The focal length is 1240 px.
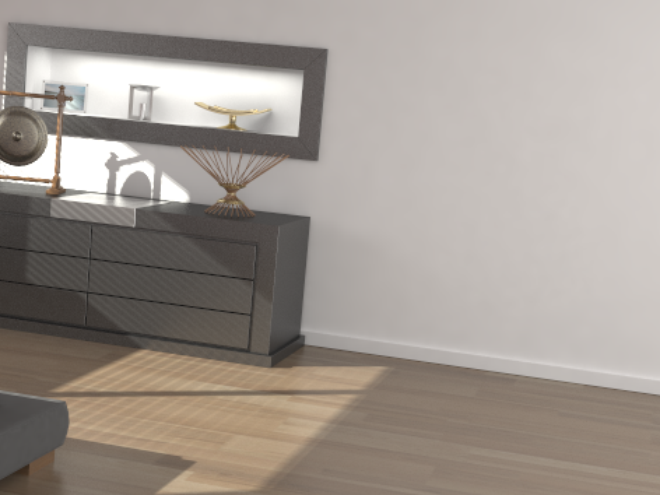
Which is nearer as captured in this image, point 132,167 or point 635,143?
point 635,143

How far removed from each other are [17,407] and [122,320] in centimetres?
180

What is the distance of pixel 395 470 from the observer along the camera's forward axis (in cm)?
399

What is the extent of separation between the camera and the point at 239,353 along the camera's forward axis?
528cm

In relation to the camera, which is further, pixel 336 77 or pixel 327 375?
pixel 336 77

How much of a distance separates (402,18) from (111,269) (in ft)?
5.58

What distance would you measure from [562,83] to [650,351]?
1234 millimetres

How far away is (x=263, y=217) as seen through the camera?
18.0 ft

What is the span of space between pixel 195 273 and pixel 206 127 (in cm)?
84

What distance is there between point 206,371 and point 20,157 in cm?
144

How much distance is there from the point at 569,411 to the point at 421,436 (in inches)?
33.5

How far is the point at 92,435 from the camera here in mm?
4064

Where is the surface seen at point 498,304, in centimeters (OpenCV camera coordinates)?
(76, 25, 557)

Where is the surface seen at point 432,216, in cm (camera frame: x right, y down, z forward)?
(46, -14, 561)

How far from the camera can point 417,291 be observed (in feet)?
18.6

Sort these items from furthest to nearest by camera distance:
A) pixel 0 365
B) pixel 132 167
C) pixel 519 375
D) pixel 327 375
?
pixel 132 167, pixel 519 375, pixel 327 375, pixel 0 365

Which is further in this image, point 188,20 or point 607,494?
point 188,20

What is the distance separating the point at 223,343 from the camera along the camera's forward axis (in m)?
5.32

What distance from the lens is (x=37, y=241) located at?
5.49 metres

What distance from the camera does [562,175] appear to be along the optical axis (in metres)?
5.45

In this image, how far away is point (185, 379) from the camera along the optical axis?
194 inches

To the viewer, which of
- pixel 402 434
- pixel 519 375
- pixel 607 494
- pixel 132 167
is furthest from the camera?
pixel 132 167

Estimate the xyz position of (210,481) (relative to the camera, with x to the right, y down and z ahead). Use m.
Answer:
(-0.36, 0.70, 3.71)
